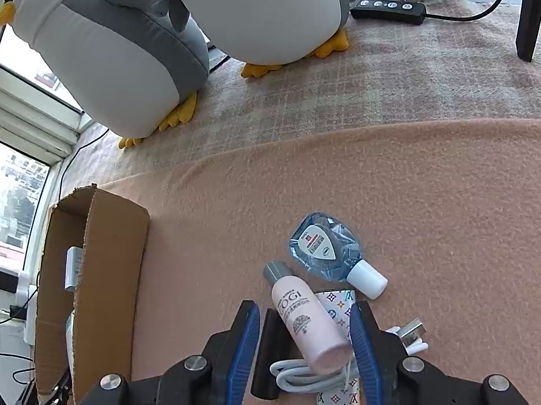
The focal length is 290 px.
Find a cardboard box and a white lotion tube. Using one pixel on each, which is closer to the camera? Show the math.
Cardboard box: pixel (93, 219), depth ~ 18.7 cm
White lotion tube: pixel (324, 347), depth ~ 10.9 cm
Depths: 10.9 < 18.7
Closer to the camera: white lotion tube
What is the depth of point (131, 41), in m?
0.189
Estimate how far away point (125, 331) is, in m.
0.212
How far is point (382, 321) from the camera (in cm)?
14.0
